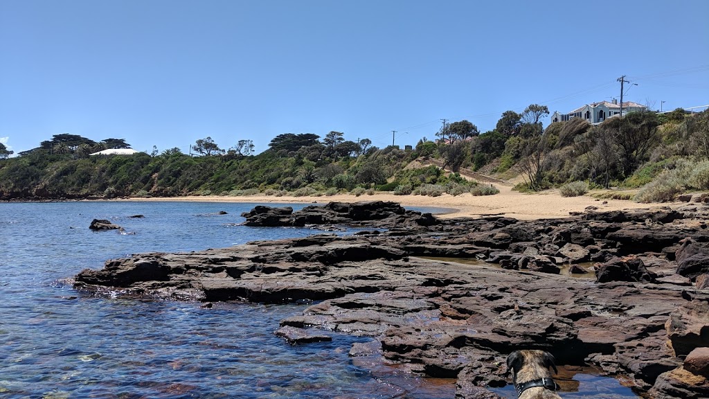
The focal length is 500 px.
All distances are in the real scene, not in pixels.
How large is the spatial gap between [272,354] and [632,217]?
68.9ft

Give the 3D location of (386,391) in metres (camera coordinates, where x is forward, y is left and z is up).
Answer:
(6.44, -0.42, -2.47)

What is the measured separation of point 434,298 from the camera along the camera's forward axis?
11.1 meters

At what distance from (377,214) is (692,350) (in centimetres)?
3003

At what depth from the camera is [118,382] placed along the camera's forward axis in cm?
692

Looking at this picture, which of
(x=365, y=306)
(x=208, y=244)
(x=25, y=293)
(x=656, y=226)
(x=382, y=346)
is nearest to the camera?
(x=382, y=346)

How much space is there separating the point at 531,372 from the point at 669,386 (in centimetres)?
192

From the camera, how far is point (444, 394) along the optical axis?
6.30 m

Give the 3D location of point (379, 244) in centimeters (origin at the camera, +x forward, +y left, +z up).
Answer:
(1967, -100, -176)

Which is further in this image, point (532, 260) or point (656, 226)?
point (656, 226)

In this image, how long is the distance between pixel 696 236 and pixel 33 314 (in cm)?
1865

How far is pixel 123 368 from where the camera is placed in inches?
295

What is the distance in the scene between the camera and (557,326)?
292 inches

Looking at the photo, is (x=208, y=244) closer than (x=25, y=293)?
No

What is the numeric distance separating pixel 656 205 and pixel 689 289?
75.6 ft

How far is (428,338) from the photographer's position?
25.8ft

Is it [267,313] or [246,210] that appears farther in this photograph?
[246,210]

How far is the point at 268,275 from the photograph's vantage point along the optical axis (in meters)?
13.5

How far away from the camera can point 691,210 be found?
2369 cm

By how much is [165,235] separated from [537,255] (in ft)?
69.3

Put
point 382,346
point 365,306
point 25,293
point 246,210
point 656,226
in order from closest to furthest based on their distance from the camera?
point 382,346 < point 365,306 < point 25,293 < point 656,226 < point 246,210

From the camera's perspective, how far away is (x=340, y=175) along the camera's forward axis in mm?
75375

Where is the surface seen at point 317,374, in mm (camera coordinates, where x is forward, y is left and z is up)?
(7094, 527, -2487)
